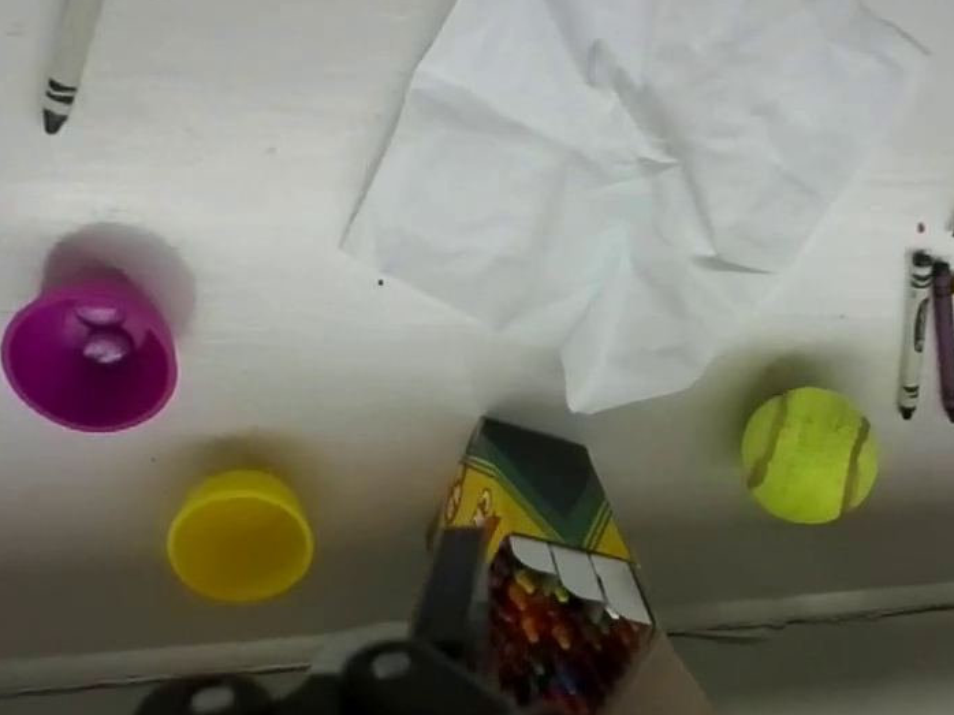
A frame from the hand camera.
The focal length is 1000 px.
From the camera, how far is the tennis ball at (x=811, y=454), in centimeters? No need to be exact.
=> 43 cm
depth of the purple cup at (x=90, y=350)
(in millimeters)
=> 388 mm
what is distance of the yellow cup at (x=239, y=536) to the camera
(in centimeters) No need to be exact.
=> 43 cm
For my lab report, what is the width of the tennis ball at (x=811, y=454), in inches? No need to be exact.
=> 2 in
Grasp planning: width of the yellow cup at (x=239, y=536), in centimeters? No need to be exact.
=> 6 cm
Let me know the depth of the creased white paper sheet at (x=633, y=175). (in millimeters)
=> 393 mm
